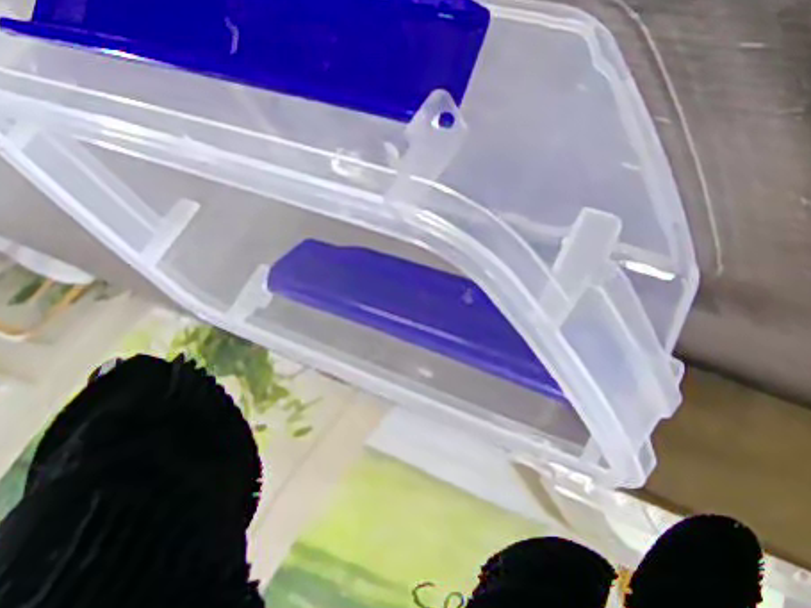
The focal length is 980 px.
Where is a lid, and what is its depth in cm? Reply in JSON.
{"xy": [348, 143], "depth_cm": 19.5}
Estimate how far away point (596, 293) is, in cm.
20.2
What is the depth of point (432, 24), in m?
0.195
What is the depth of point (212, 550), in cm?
7.2
